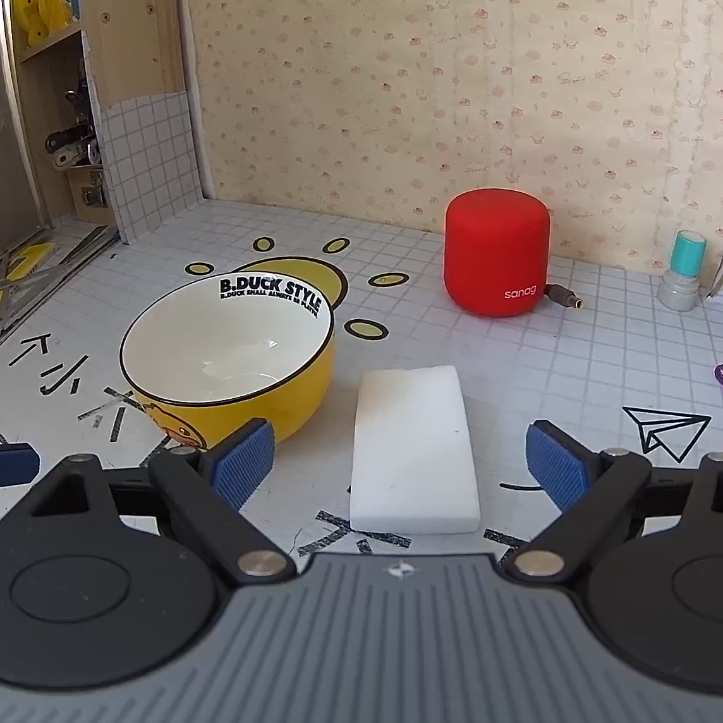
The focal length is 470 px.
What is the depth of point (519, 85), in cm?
36.0
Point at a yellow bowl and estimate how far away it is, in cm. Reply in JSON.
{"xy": [228, 350], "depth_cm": 27.5}
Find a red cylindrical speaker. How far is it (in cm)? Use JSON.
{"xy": [495, 230], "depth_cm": 30.9}
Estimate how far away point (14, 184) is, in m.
0.47
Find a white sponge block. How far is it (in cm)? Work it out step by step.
Pixel: (414, 473)
Endpoints: (354, 453), (470, 448)
Apparent size = √((470 - 354)² + (453 - 448)²) = 116 px
True size ≈ 5.8 cm
Distance = focal length × true size / apparent size = 470 × 5.8 / 116 = 23.5 cm
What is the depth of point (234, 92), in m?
0.47
